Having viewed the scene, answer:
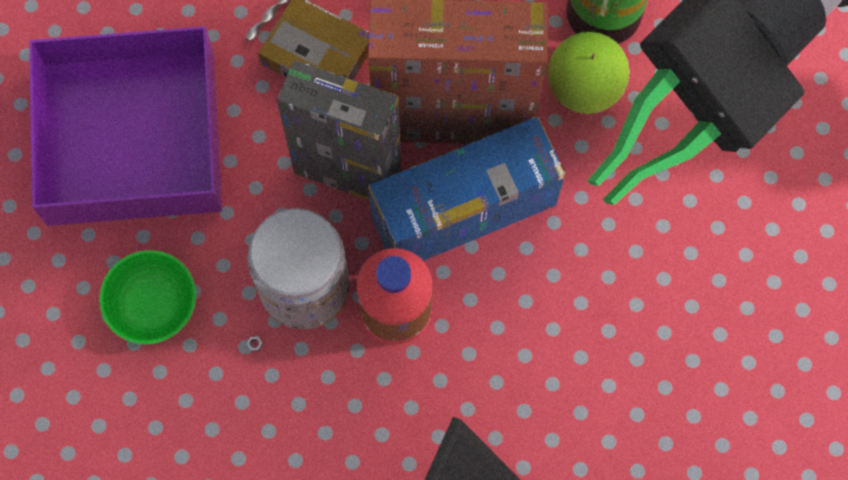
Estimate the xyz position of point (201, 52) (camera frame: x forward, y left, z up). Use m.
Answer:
(1.548, 0.219, 0.185)

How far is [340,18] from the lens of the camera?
1.532m

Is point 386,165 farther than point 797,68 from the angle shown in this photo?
No

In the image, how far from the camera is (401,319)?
1.379 m

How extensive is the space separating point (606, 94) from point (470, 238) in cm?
18.7

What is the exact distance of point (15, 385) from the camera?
57.44 inches

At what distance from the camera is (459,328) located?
1.475 meters

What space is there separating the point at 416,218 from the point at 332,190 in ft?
0.463

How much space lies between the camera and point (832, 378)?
1.463 m

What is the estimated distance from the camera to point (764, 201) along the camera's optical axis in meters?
1.510

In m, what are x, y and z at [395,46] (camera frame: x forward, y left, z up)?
(1.326, 0.024, 0.163)

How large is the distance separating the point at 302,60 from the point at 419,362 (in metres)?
0.314

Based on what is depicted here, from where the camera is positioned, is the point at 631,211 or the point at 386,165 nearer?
the point at 386,165

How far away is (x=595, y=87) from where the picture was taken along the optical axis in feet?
4.837

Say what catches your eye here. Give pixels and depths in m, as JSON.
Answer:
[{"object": "jar", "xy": [299, 268], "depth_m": 1.362}]

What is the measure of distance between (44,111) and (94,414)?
301mm

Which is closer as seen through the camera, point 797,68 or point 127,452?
point 127,452

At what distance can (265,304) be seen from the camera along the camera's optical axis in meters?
1.435
